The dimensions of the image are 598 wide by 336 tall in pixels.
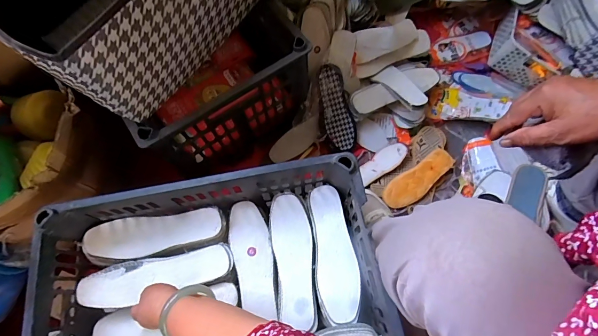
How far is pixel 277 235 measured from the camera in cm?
54.3

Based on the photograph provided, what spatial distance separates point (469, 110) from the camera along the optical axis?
29.87 inches

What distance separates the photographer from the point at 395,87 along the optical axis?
733 millimetres

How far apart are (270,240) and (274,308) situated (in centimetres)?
10.8

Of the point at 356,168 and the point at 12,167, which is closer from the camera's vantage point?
the point at 356,168

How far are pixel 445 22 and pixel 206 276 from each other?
3.031 feet

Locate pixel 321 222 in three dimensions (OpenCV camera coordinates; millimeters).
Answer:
(40, 96, 551)

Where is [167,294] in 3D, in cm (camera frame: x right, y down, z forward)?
(-18.0, 17.3, 43.0)

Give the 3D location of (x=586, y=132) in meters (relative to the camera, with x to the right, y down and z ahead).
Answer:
(0.275, -0.034, 0.301)

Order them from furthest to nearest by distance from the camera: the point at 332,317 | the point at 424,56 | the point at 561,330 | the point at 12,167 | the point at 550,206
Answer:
the point at 424,56
the point at 550,206
the point at 12,167
the point at 332,317
the point at 561,330

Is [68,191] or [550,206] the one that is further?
[550,206]

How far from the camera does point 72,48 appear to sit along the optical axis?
1.165 feet

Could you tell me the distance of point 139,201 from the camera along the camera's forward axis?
49.5 centimetres

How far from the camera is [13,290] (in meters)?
0.601

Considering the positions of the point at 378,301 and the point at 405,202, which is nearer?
the point at 378,301

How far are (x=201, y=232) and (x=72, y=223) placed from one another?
0.645 feet

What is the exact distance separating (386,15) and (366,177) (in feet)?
1.490

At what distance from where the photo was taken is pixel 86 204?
47.3 centimetres

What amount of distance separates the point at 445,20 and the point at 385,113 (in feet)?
1.306

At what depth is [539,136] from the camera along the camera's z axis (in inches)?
13.05

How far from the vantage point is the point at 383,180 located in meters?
0.744

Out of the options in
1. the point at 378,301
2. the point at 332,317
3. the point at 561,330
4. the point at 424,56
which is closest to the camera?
the point at 561,330

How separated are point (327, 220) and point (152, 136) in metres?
0.322
